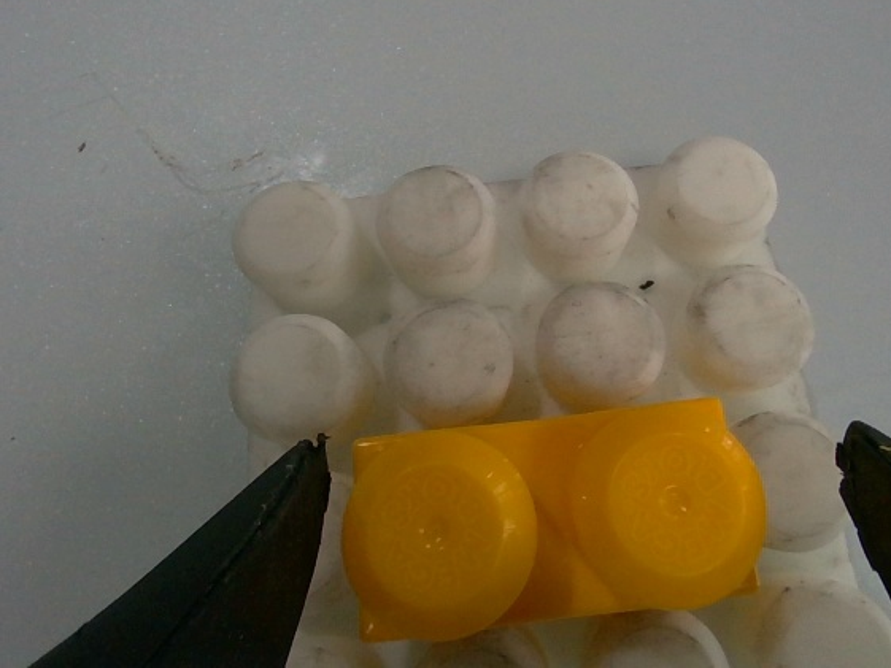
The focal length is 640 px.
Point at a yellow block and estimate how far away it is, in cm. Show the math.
Pixel: (482, 525)
Edge pixels: (344, 546), (762, 497)
Size in the image = sqrt((762 - 344)**2 + (546 - 497)**2) = 421 px
True size ~ 6.1 cm
Depth = focal length * true size / size in the image = 640 * 6.1 / 421 = 9.3 cm
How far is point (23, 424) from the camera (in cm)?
15.5
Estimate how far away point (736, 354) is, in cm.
13.3
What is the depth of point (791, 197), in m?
0.171
